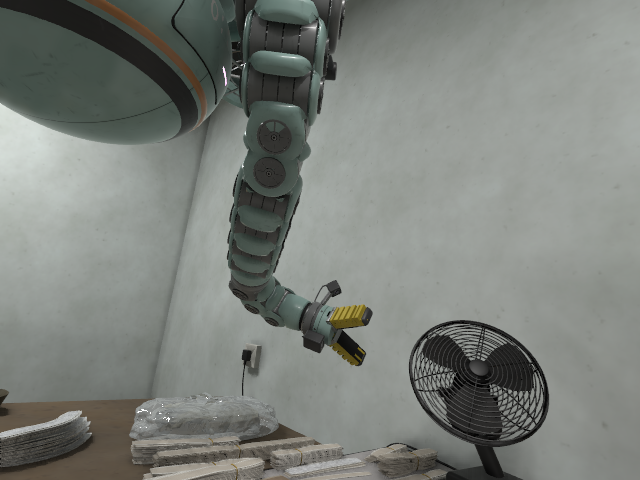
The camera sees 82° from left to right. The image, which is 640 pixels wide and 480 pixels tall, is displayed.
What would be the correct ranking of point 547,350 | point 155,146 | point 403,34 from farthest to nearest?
point 155,146 → point 403,34 → point 547,350

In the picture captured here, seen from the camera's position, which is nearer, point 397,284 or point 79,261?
point 397,284

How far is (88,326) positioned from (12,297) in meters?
0.35

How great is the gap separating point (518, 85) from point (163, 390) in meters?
2.08

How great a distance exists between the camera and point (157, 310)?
2155 mm

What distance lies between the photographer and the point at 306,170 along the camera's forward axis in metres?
1.50

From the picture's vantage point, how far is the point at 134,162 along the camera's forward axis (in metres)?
2.14

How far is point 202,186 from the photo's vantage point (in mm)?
2284

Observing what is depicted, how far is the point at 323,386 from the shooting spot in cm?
114.4

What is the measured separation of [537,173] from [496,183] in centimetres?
9.0

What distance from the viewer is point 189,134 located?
237.6cm

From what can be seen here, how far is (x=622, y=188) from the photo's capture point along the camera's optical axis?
0.70 meters

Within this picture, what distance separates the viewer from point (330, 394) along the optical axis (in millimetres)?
1115

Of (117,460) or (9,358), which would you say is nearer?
(117,460)

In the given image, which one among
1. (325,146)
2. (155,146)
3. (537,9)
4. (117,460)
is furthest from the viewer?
(155,146)

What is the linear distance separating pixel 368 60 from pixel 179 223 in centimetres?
149.9

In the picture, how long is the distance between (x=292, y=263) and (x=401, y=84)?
0.73 m

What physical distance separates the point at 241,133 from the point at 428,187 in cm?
133.1

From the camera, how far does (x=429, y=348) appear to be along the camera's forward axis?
66.1 cm

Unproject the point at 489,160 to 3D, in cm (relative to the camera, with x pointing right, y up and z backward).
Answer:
(42.2, 19.8, -92.0)

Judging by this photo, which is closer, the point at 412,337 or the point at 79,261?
the point at 412,337

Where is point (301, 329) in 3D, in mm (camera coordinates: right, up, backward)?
(-35, -171, -706)

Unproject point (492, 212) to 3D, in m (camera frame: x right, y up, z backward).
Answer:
(0.412, 0.066, -0.882)
